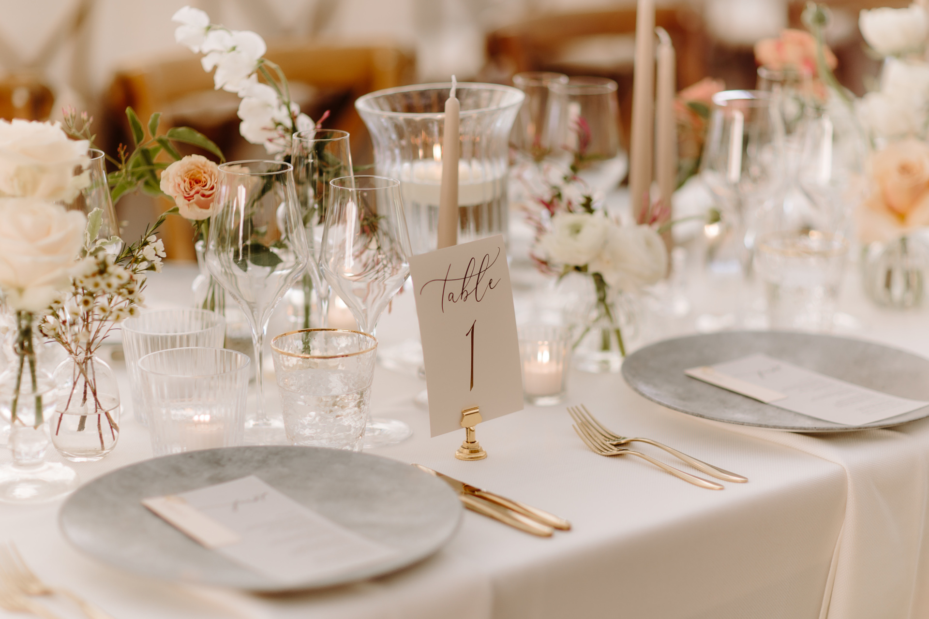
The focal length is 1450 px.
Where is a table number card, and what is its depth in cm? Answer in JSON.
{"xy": [467, 331], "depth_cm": 121.8}
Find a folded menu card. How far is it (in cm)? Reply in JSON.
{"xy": [267, 531], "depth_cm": 103.5}
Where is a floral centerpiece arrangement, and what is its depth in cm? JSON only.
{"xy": [595, 257], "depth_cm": 144.9}
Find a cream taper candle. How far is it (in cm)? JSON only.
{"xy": [666, 121], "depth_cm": 164.4}
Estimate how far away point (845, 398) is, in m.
1.325
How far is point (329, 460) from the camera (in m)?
1.134
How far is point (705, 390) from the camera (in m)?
1.350
